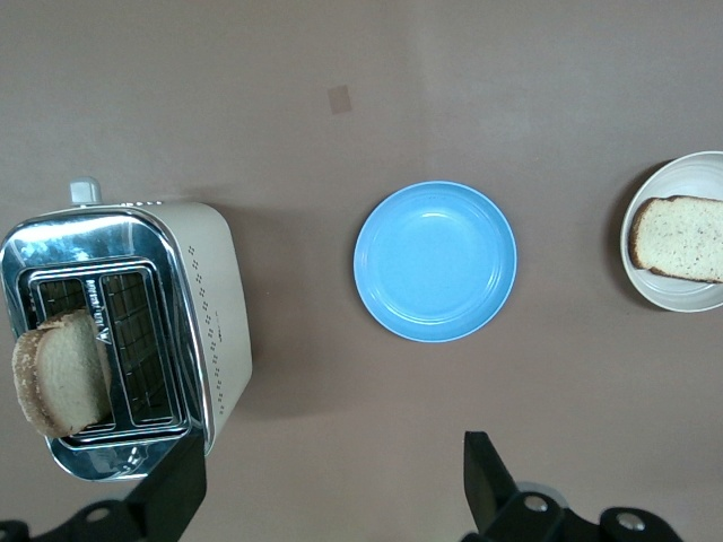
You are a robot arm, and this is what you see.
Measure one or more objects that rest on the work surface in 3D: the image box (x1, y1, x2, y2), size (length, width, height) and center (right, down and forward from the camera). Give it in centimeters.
1. blue plate: [354, 181, 517, 342], [19.6, 19.5, 1.7], [9.1, -0.9, 54.7] cm

